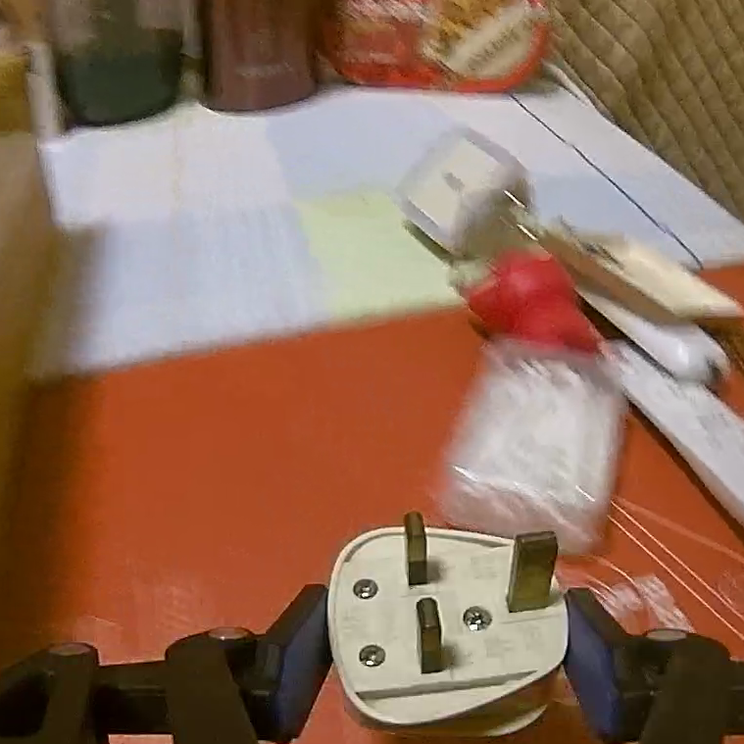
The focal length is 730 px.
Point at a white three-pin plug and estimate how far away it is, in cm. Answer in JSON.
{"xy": [446, 631], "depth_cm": 13.6}
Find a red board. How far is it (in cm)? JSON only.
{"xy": [235, 470], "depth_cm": 28.3}
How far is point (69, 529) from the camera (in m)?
0.253
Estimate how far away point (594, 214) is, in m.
0.458
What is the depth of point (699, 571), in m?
0.258
